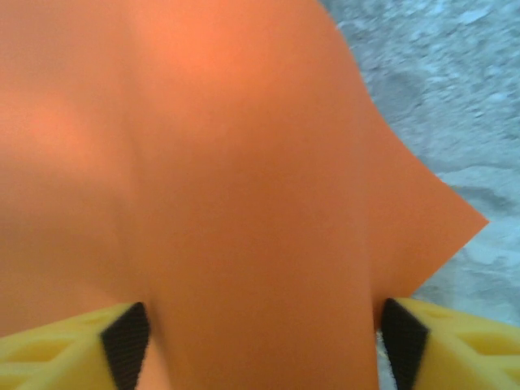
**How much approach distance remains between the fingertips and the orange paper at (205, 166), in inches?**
0.7 inches

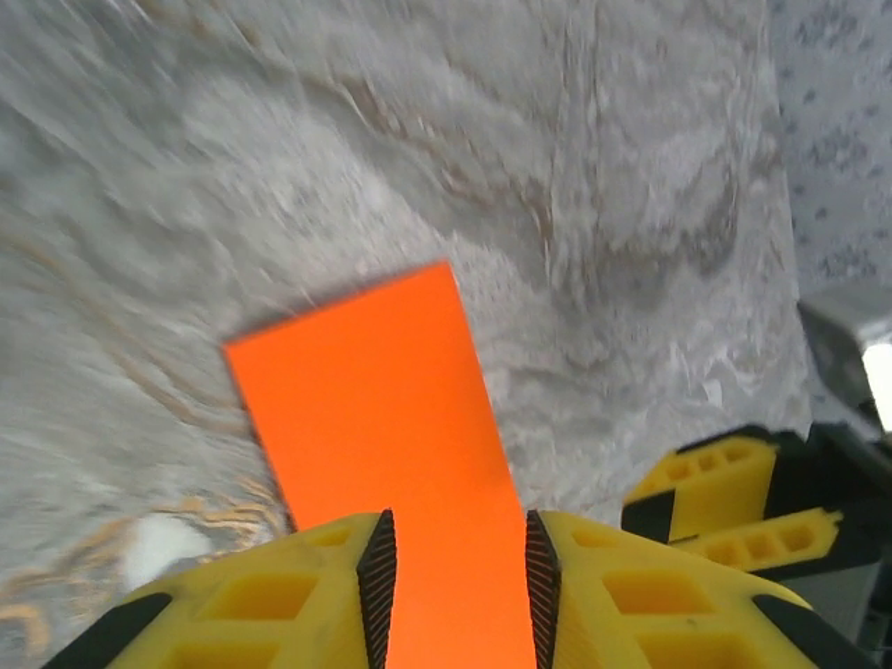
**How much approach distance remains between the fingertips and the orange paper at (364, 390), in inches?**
3.6 inches

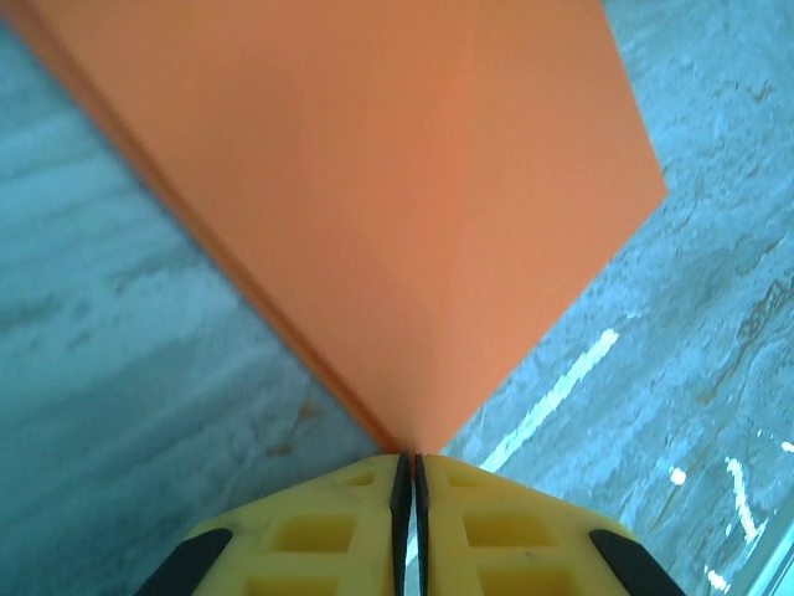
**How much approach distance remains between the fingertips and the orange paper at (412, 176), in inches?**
0.7 inches

